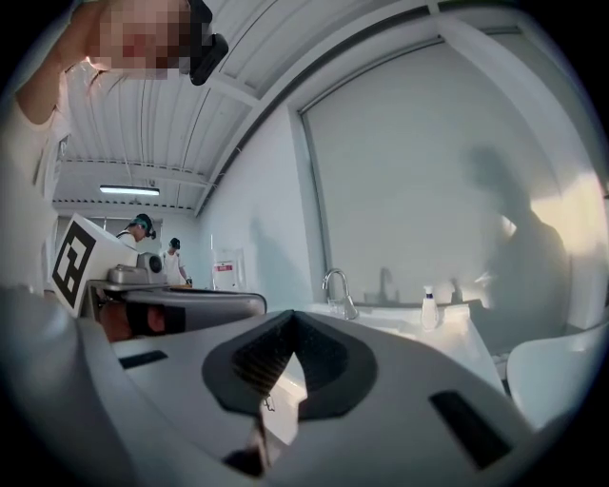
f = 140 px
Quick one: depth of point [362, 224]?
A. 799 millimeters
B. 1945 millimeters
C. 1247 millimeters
A
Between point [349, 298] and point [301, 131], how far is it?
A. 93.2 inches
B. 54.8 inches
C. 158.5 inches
B
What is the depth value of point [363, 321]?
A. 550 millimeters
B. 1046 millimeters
A
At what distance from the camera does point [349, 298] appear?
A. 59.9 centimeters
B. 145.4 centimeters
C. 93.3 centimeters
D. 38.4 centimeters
A
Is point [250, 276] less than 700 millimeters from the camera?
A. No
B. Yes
A
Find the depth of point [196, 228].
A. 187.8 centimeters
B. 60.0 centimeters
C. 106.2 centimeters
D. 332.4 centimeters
D
